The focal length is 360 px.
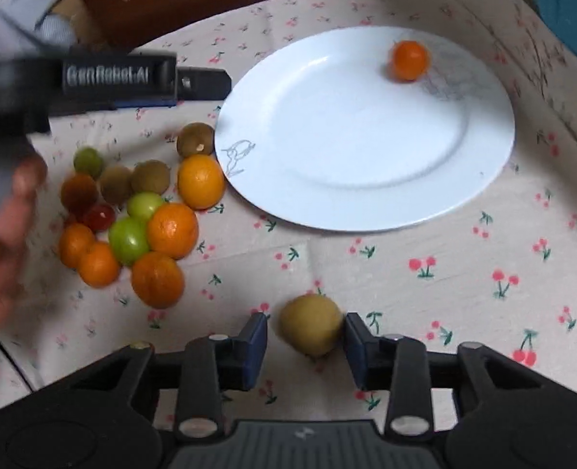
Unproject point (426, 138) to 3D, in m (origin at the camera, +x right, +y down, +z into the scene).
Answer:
(0.085, -0.060, 0.207)

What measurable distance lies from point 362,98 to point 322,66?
0.185ft

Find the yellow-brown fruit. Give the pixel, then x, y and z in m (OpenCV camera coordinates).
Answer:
(311, 324), at (0.009, 0.037, 0.144)

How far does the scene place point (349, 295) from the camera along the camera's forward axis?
0.178m

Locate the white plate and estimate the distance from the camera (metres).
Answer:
(357, 183), 0.203 metres

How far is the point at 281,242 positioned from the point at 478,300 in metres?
0.111

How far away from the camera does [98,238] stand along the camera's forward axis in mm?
247

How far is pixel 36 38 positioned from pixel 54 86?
63.4cm

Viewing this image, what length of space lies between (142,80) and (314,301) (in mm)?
116

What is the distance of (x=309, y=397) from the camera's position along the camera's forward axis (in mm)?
156

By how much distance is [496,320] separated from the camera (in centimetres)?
14.9

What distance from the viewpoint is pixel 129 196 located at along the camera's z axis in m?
0.254

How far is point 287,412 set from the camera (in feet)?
0.506

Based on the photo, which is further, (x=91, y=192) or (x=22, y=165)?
(x=91, y=192)

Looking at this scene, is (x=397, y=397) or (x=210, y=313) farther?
(x=210, y=313)

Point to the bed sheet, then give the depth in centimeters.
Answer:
[453,280], 16.6 centimeters

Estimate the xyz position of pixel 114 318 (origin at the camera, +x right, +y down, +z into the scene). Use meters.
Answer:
(-0.113, 0.054, 0.209)

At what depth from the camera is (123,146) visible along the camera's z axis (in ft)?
0.980

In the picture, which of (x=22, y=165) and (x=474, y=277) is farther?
(x=474, y=277)

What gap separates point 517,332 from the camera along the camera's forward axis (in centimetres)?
14.3
